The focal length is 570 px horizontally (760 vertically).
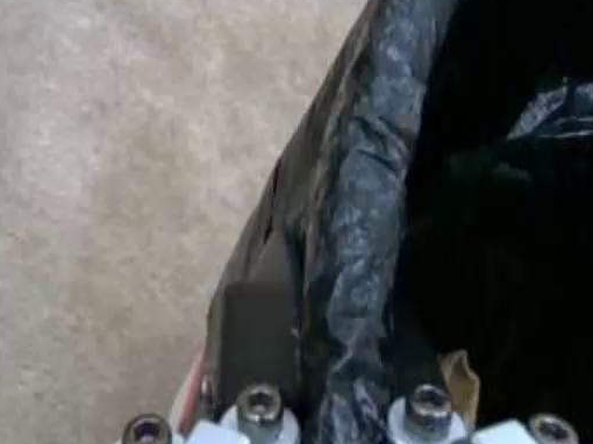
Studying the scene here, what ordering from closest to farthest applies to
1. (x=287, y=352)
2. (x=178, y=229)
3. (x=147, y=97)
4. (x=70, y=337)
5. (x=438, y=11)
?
(x=287, y=352), (x=438, y=11), (x=70, y=337), (x=178, y=229), (x=147, y=97)

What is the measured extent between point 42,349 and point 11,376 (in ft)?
0.08

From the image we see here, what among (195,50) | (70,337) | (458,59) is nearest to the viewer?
(458,59)

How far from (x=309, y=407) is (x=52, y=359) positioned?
33.7 cm

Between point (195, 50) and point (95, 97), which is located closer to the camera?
point (95, 97)

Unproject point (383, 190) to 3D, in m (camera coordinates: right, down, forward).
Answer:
(0.016, -0.004, 0.106)

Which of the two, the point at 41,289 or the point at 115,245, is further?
the point at 115,245

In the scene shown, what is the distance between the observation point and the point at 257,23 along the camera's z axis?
663mm

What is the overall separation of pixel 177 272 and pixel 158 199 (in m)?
0.06

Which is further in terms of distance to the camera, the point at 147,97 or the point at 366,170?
the point at 147,97

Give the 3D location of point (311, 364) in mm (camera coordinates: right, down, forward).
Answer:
(2, 18, 95)

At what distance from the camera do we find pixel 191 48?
1.938ft

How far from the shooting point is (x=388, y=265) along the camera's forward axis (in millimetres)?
103

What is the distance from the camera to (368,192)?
10.5 cm

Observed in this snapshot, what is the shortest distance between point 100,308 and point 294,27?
38.7 cm

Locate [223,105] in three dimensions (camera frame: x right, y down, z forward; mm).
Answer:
(-73, -87, 576)

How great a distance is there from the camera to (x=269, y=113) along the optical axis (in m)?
0.60

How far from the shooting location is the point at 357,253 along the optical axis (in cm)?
10.1

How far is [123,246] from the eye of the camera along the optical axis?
0.45 meters

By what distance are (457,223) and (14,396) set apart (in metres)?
0.29

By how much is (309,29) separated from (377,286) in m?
0.64

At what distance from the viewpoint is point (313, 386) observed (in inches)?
3.66

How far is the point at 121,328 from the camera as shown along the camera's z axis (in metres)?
0.41
